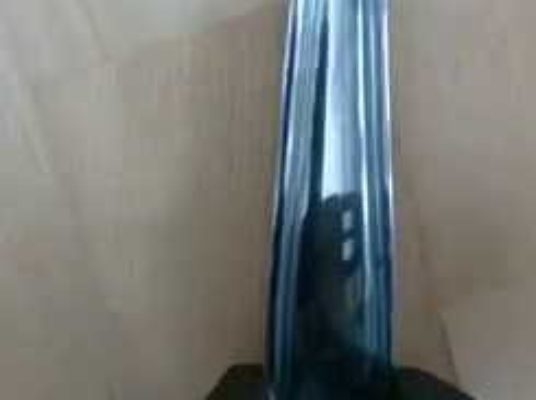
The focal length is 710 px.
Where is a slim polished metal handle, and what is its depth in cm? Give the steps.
Pixel: (327, 200)
Edges: (277, 171), (391, 174)
Size in the image = √((391 − 277)² + (174 − 171)²) = 114 px
Actual size ≈ 1.4 cm
Distance from the camera = focal length × actual size / size in the image = 710 × 1.4 / 114 = 8.7 cm
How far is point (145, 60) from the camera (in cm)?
8.4
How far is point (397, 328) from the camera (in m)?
0.093
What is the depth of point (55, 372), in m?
0.096
